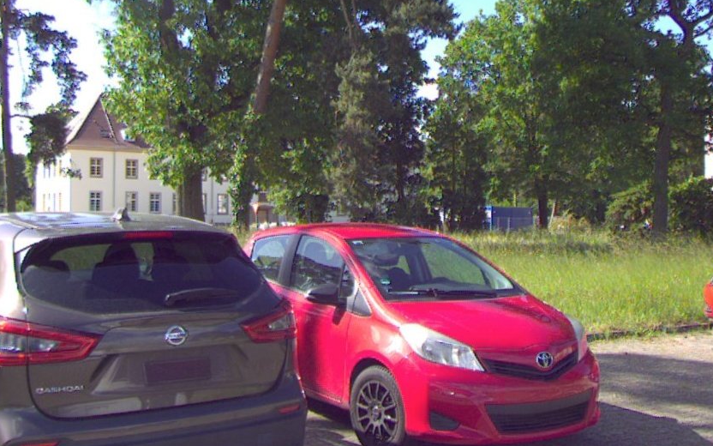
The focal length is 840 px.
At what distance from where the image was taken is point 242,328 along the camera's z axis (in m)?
4.22

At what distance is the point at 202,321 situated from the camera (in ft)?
13.1

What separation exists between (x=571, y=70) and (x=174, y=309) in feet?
133

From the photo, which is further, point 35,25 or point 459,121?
point 459,121

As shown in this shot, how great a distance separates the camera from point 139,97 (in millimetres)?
32407

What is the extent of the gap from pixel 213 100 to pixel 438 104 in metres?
27.7

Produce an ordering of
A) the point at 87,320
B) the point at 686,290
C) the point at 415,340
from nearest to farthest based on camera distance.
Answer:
the point at 87,320
the point at 415,340
the point at 686,290

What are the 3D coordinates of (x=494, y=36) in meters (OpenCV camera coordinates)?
(9.19, -12.06, 57.21)

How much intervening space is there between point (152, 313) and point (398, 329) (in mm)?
2185

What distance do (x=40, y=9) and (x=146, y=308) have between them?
146 feet

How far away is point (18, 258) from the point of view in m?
3.88

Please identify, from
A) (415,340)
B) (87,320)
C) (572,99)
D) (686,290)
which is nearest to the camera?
(87,320)

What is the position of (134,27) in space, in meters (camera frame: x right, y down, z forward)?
(-8.06, -6.80, 29.99)

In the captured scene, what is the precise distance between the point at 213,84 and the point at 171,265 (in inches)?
1061

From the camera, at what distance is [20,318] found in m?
3.54

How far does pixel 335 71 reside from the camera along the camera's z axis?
95.6 feet

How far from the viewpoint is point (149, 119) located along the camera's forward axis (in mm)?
31093

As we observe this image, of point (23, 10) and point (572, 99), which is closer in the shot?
point (572, 99)

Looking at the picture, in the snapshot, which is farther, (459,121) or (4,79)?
(459,121)

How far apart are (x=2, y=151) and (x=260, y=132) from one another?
17748 mm

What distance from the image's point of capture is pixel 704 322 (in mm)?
12171

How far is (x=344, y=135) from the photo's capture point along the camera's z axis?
1050 inches

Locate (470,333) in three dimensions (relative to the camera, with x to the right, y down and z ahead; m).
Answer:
(0.73, 0.68, 5.50)
